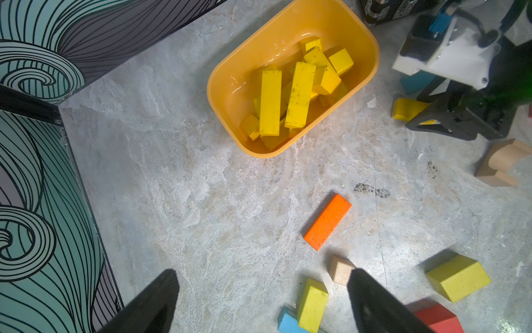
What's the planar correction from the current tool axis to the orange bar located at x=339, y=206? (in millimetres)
The sideways and vertical offset from the gripper's axis to the orange bar located at x=339, y=206 is 121 mm right and 97 mm down.

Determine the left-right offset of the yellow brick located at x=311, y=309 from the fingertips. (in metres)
Should be 0.071 m right.

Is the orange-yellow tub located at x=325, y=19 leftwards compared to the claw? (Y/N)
N

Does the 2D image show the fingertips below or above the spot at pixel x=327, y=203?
In the 2D image, the fingertips are below the spot at pixel x=327, y=203.

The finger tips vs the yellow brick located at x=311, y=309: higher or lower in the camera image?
The finger tips are higher in the camera image.

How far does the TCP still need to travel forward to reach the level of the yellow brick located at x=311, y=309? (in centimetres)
9.5 cm in the pointing direction.

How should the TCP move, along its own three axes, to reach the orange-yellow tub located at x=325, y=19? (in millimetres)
In the tool frame, the offset from the fingertips to the orange-yellow tub located at x=325, y=19 is 104 mm right, 155 mm up and 316 mm forward.

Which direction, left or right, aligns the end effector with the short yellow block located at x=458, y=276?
From what I can see, right.

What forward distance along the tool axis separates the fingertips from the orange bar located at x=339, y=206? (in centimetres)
The orange bar located at x=339, y=206 is 17.8 cm ahead.

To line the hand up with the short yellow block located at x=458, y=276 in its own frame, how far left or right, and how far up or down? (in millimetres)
The gripper should go 272 mm right and 153 mm down.

